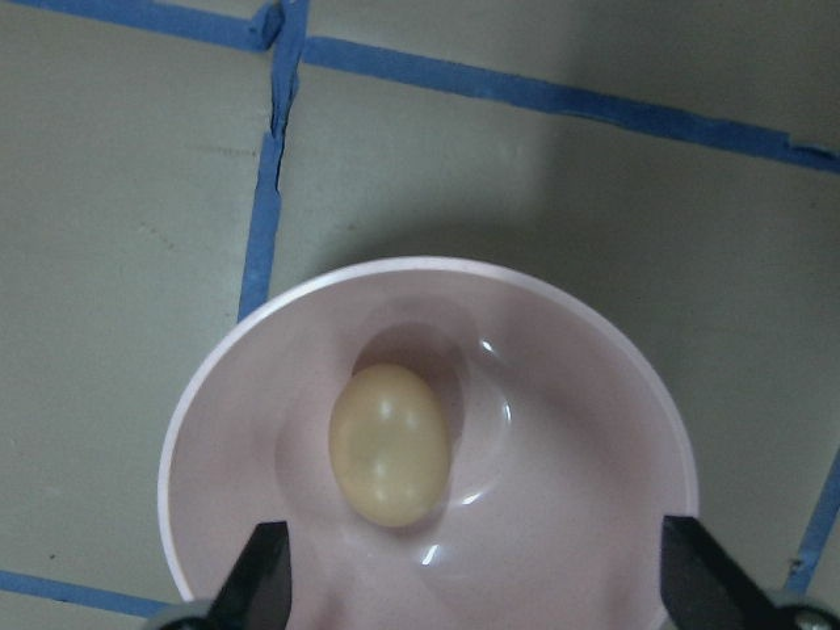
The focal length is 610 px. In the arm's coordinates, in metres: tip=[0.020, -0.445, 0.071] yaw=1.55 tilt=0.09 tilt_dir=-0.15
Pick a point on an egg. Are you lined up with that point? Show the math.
Egg: pixel (389, 429)
Where the gripper would land: (459, 433)
Gap right in the image ≈ -0.024 m
Gap up in the image ≈ 0.012 m
Image right, in the arm's axes = (cos(yaw), sin(yaw)) = (cos(1.55), sin(1.55)) = (0.021, 1.000)
Image up, in the arm's axes = (-sin(yaw), cos(yaw)) = (-1.000, 0.021)
Move = gap right * image right + gap up * image up = -0.024 * (0.021, 1.000) + 0.012 * (-1.000, 0.021) = (-0.013, -0.024) m
Target = tip + move = (0.020, -0.445) + (-0.013, -0.024) = (0.007, -0.469) m
Distance to move = sqrt((-0.013)^2 + (-0.024)^2) = 0.027 m
Lined up (within 0.02 m)? 0.027 >= 0.02, so no
